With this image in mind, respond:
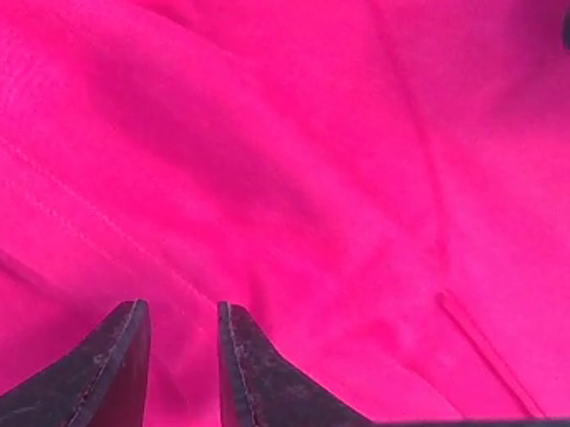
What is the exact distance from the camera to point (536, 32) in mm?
202

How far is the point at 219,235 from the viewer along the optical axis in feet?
0.57

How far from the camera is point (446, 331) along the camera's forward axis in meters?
0.19

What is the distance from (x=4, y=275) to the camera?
0.518 ft

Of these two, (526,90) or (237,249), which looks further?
(526,90)

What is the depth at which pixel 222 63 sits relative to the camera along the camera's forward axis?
0.563 feet

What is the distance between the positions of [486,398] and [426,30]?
10.7 centimetres

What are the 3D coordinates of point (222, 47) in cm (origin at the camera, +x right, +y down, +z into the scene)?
(-1.7, -4.5, 17.5)

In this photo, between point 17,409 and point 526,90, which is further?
point 526,90

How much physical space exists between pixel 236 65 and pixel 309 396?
4.25 inches

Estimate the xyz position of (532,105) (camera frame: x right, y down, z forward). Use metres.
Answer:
(0.073, -0.032, 0.204)

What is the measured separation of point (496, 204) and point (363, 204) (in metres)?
0.04

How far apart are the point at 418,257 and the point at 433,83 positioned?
0.167 feet

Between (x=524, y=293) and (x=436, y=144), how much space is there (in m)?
0.05

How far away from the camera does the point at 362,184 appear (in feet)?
0.61

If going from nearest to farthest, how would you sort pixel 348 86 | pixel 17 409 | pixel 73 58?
pixel 17 409
pixel 73 58
pixel 348 86

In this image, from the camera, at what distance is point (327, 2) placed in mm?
185

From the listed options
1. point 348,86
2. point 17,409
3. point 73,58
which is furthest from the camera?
point 348,86

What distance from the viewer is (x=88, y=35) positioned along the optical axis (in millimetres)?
159

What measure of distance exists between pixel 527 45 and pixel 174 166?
11.1cm

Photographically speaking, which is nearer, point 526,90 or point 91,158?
point 91,158

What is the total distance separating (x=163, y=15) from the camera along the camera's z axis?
0.554 feet

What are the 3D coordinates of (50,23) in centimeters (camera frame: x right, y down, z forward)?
(-5.8, -4.7, 15.7)
